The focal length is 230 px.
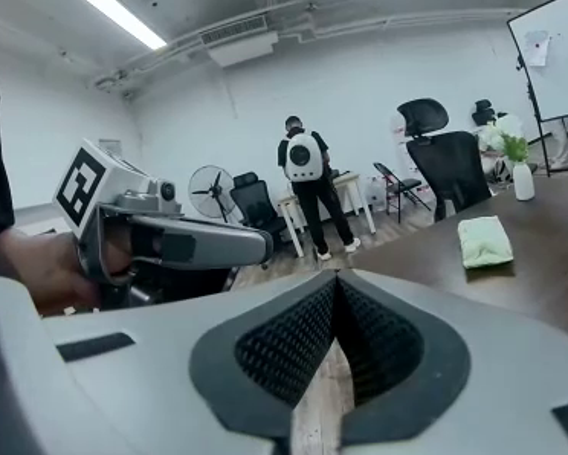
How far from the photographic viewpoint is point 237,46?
2.564m

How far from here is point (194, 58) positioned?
3193 millimetres

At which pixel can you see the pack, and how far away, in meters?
[481,242], 0.381 meters

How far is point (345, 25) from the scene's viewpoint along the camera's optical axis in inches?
94.77

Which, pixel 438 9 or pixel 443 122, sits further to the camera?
pixel 438 9

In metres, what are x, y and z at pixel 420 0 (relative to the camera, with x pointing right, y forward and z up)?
(2.125, 2.116, 3.698)

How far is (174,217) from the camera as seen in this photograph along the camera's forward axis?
235 mm

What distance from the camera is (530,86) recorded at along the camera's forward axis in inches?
35.04

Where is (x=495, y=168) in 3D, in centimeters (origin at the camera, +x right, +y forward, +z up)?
(314.3, 244.8, 70.2)

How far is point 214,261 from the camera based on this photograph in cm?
17.4

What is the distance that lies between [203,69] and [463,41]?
4.784 metres

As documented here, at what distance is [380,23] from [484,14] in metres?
2.300

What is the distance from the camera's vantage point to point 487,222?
0.425 metres

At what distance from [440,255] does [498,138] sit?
15.52 inches

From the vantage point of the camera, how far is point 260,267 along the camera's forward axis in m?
3.027

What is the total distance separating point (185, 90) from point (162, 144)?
972 mm

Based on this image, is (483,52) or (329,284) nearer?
(329,284)

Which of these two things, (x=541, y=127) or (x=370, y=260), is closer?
(x=370, y=260)
